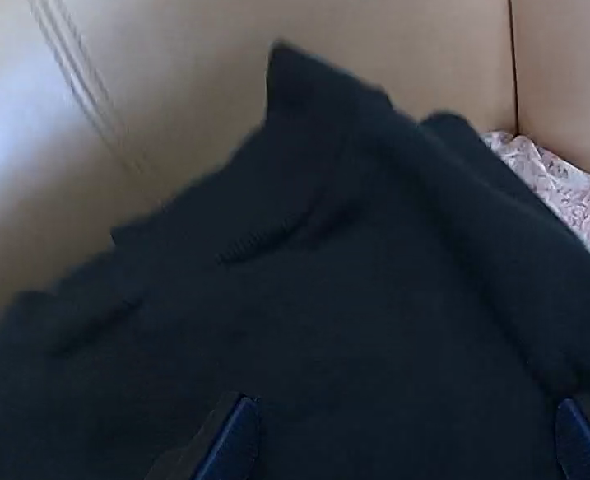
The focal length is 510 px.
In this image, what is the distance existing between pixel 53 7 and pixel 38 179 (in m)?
0.07

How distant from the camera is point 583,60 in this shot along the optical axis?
0.20 metres

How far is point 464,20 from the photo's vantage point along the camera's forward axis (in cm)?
23.0

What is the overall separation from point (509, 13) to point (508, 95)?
0.159 feet

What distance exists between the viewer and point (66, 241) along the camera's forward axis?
212 millimetres

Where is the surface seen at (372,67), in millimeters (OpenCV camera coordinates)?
(34, -82, 230)

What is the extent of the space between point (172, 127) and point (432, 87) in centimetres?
13.5

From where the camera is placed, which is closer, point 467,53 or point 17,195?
point 17,195

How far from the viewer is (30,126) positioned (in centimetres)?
18.1

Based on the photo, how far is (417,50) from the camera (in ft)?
0.77

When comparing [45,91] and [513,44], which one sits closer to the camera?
[45,91]

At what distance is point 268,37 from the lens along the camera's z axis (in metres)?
0.20

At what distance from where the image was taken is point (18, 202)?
0.20m

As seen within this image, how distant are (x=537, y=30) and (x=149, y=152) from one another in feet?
0.63

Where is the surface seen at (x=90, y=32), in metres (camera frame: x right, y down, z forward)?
(-0.081, -0.077, 0.170)

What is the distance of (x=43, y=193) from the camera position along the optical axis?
197mm

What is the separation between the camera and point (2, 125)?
0.579ft

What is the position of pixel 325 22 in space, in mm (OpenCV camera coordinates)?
(10, -94, 206)

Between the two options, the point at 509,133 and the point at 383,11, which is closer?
the point at 383,11

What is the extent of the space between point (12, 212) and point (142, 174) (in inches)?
2.43
